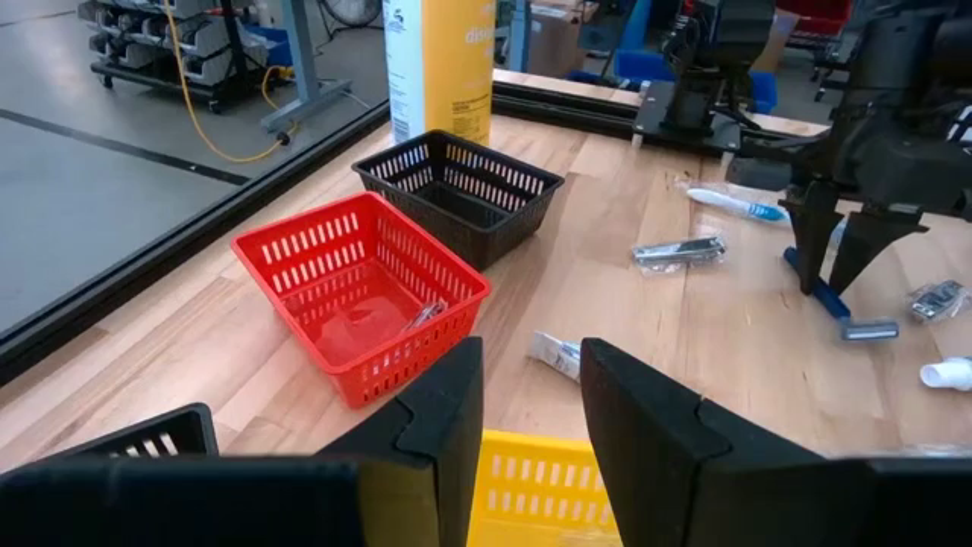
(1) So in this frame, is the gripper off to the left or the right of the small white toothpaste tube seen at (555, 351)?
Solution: left
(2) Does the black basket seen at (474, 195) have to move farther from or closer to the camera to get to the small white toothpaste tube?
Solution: closer
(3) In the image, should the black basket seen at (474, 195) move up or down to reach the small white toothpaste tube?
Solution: down
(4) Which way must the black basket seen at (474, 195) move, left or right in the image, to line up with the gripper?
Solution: right
